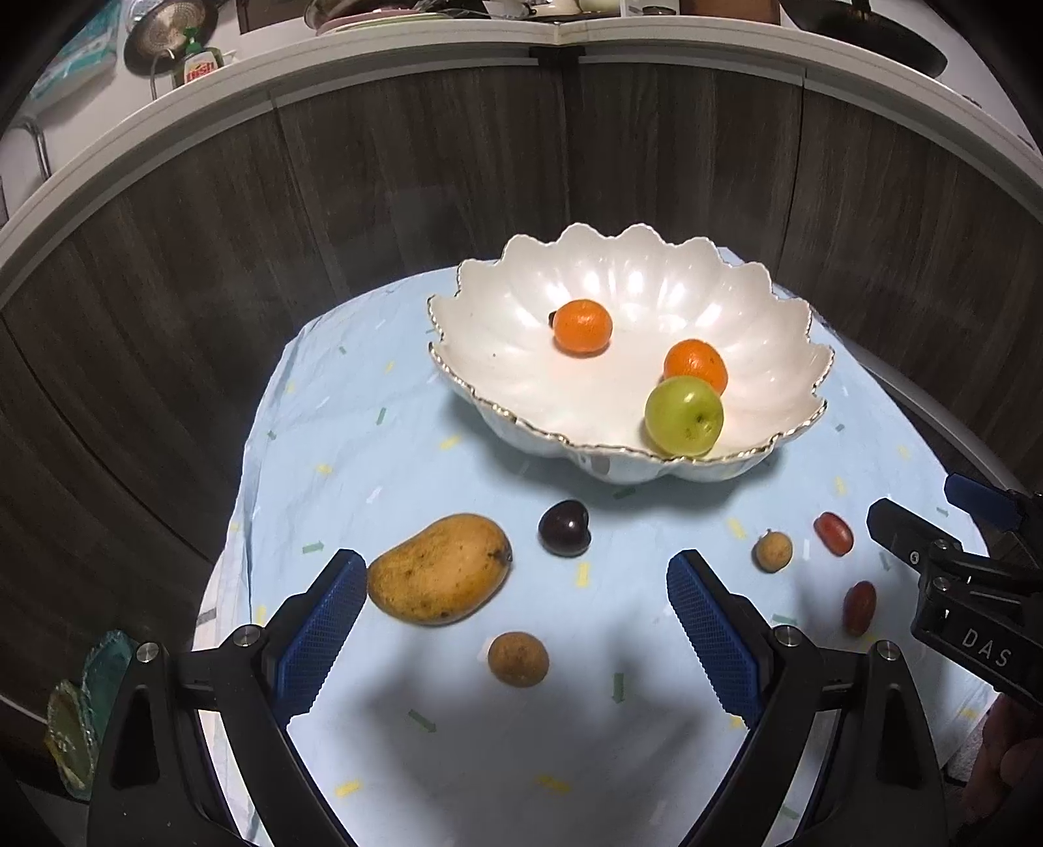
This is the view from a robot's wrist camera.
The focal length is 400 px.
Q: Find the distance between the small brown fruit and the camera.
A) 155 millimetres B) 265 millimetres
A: A
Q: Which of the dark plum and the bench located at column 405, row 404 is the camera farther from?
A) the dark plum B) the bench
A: B
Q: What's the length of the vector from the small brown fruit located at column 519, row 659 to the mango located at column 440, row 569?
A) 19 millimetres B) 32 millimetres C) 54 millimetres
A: C
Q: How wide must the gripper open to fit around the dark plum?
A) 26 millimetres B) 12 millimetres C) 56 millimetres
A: A
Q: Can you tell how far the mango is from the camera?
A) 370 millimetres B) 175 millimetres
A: B
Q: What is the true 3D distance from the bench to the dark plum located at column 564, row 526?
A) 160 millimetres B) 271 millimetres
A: A
